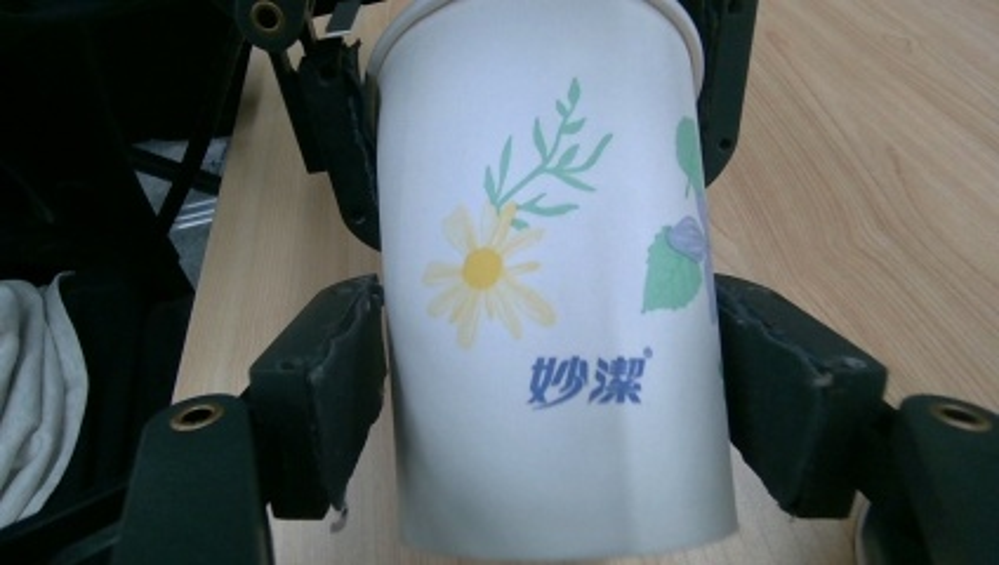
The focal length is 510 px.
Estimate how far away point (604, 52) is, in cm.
7.3
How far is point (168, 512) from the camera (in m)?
0.05
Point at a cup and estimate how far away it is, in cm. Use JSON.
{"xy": [543, 293], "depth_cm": 6.7}
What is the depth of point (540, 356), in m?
0.07
